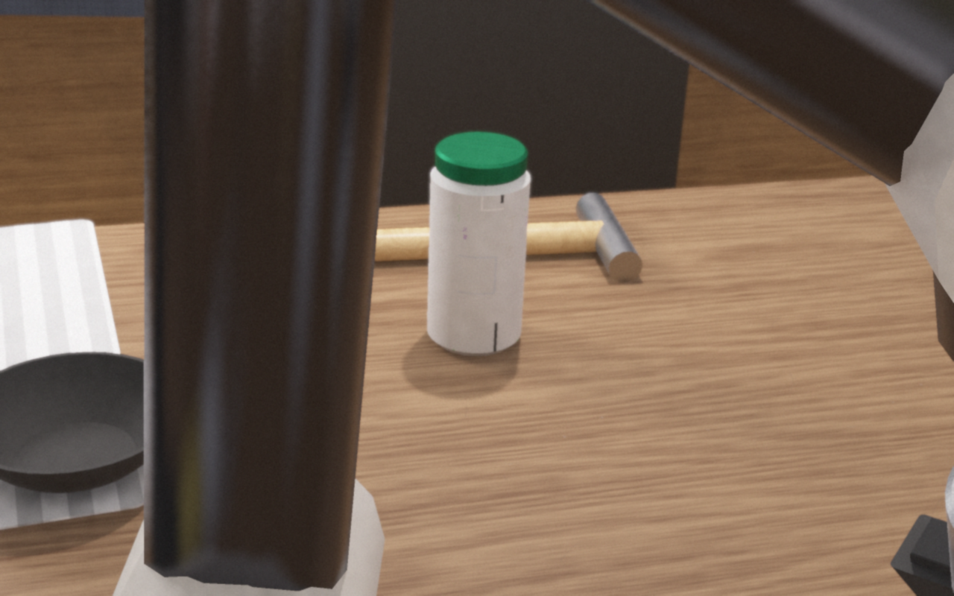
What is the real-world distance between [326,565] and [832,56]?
0.257m

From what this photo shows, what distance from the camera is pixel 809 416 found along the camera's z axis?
912mm

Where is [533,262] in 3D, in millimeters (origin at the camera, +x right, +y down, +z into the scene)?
(44, -28, 1096)

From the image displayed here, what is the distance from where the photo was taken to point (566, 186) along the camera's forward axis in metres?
2.265

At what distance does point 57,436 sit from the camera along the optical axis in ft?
2.790

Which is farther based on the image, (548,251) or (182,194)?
(548,251)

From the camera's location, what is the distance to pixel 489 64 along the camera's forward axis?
213.4cm

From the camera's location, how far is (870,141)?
1.200ft

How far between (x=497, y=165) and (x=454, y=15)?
123.5 centimetres

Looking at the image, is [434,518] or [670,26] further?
[434,518]

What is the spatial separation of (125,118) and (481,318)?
229.6 centimetres

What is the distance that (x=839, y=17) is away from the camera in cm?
34.5

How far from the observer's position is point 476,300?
93.7 cm

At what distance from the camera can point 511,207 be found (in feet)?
2.994

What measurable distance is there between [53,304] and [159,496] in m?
0.566

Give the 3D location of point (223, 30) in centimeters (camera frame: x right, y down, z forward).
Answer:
(-7.0, -7.4, 38.7)

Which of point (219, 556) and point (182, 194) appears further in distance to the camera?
point (219, 556)
